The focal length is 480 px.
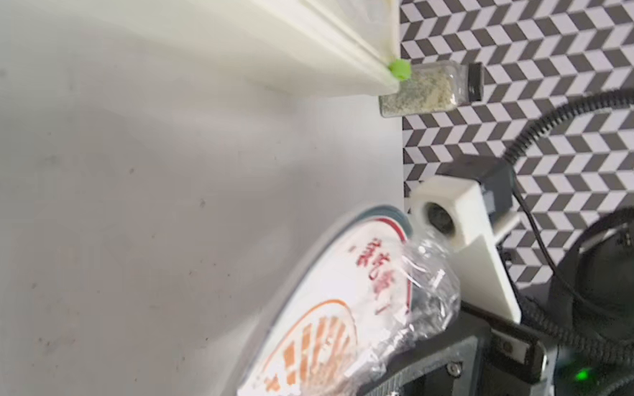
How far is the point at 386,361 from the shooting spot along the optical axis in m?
0.250

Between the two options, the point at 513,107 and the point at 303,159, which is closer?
the point at 303,159

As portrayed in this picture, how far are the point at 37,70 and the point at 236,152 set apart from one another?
168mm

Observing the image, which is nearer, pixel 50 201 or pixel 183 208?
pixel 50 201

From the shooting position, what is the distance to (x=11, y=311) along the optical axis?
166 millimetres

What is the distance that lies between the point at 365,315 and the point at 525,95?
0.615m

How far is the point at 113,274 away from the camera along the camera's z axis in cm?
21.8

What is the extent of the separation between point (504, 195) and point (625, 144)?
1.714 feet

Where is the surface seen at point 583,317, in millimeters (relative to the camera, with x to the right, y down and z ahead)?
(147, 64, 304)

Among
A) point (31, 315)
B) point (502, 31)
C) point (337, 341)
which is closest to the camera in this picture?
point (31, 315)

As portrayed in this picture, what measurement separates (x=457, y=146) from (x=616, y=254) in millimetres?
504

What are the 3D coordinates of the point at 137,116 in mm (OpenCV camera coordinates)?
(-92, -39, 235)

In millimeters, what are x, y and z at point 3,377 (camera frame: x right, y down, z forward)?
(-118, 63, 162)

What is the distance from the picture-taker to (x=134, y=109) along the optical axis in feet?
0.762

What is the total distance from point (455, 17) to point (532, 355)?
1.980 ft

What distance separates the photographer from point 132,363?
0.229 meters

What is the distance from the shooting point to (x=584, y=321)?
30.3 centimetres

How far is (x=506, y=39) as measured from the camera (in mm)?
742

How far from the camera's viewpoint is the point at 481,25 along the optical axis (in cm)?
75.1

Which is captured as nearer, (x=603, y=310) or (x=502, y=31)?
(x=603, y=310)

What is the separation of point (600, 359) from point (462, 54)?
0.545 meters

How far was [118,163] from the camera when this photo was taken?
22.1 centimetres

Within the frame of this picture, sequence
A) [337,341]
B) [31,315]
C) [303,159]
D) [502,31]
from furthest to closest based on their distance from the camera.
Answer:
[502,31], [303,159], [337,341], [31,315]
